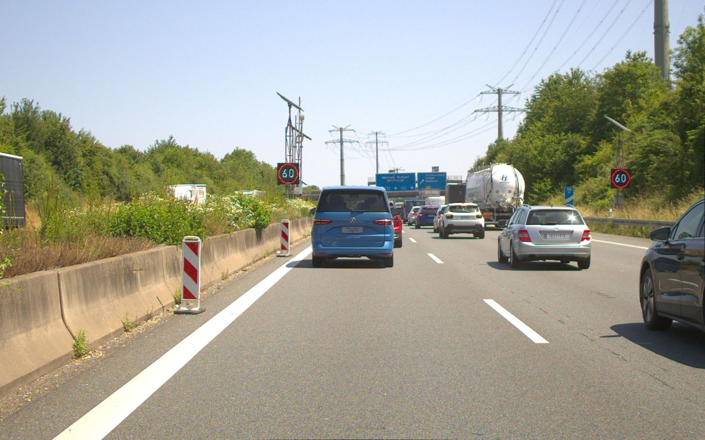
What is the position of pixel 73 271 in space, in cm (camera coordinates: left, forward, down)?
(271, 1235, 55)

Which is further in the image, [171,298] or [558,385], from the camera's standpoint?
[171,298]

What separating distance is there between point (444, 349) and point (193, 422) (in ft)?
15.8

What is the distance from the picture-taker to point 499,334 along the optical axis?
14.4 meters

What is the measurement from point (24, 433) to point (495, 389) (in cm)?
378

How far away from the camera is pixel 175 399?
967 cm

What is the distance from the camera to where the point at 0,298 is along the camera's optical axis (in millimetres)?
9818

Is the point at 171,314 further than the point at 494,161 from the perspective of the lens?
No

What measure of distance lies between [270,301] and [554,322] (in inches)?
191

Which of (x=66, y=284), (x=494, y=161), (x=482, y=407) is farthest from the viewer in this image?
(x=494, y=161)

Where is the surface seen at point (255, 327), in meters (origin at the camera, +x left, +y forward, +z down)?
(1.12, 14.95, 1.32)

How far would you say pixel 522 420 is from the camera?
881 cm

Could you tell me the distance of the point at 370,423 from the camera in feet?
28.3

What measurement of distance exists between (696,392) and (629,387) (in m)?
0.55

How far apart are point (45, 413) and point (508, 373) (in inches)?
164

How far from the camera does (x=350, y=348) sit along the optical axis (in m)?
13.0

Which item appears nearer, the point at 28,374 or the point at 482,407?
the point at 482,407

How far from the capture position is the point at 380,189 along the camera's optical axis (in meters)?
28.3

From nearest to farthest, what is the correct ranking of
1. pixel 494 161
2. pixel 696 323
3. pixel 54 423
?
pixel 54 423, pixel 696 323, pixel 494 161

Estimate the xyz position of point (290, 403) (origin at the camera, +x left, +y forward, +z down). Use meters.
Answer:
(0.45, 9.44, 1.40)

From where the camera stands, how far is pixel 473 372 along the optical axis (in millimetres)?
11185

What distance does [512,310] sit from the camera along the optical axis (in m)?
17.5

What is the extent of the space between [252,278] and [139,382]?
13592mm
